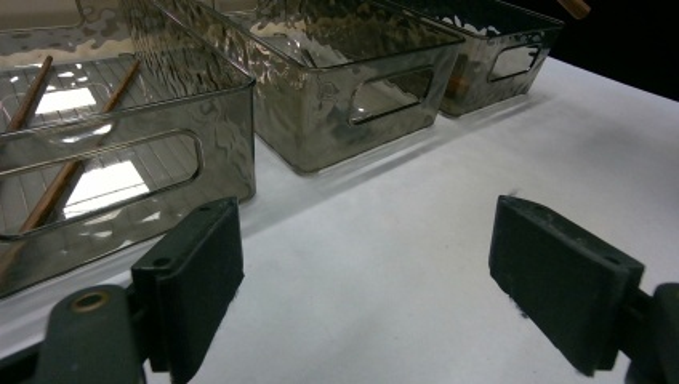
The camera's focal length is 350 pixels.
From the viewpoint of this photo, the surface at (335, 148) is 240 mm away.
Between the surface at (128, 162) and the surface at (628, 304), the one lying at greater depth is the surface at (128, 162).
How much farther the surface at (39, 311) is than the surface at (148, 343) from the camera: 85 mm.
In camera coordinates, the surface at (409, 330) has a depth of 163 mm.
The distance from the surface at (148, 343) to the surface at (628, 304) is 90 mm.
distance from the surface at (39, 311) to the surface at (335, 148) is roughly 176 mm
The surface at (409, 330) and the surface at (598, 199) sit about 200 mm from each other.
